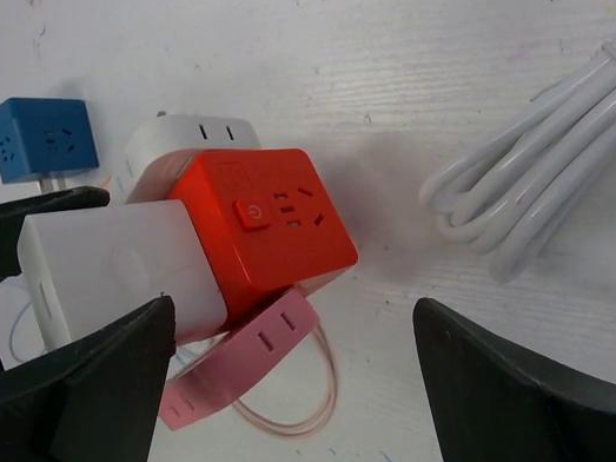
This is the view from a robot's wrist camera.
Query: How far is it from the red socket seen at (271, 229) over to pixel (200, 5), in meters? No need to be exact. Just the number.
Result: 0.19
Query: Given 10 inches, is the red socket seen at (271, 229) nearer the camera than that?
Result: yep
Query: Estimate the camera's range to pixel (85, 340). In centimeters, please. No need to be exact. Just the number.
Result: 10
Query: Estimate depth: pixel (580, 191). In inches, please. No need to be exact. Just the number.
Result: 7
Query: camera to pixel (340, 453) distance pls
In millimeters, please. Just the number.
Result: 290
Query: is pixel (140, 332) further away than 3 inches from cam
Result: yep
